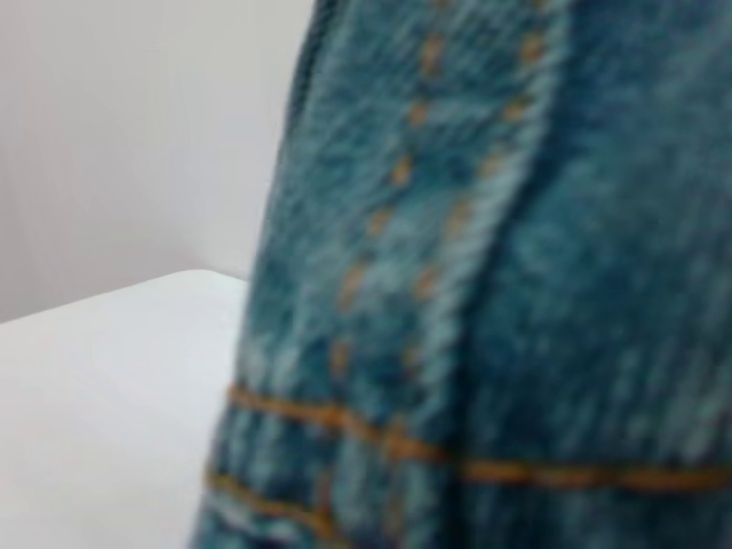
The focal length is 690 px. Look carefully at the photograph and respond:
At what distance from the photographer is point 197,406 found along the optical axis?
17.52 inches

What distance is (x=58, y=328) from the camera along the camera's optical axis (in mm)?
587

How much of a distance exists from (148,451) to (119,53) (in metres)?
0.401

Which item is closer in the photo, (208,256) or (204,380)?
(204,380)

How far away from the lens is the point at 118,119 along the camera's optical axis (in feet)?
2.183

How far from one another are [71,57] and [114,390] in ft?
1.168

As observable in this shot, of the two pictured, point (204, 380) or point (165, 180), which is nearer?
point (204, 380)

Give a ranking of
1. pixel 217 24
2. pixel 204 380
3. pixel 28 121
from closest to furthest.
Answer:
1. pixel 204 380
2. pixel 217 24
3. pixel 28 121

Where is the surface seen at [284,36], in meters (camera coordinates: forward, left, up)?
(0.575, 0.074, 0.198)

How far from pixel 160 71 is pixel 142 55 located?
2.2cm

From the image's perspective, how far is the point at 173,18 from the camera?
607 millimetres

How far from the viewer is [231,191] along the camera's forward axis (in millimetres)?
651

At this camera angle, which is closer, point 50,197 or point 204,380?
point 204,380

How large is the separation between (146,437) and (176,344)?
139 mm

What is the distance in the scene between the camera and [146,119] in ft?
2.147

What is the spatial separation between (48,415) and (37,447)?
0.040m

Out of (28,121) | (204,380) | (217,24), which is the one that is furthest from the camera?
(28,121)

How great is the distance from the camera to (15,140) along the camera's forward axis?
0.715 meters

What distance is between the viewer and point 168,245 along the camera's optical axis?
70.1cm

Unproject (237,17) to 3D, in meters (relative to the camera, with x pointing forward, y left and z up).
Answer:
(0.584, 0.114, 0.217)

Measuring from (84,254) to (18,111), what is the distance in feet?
0.510

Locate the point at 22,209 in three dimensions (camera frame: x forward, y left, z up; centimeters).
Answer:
(74.6, 37.5, 7.1)

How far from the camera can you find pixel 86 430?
0.423 meters
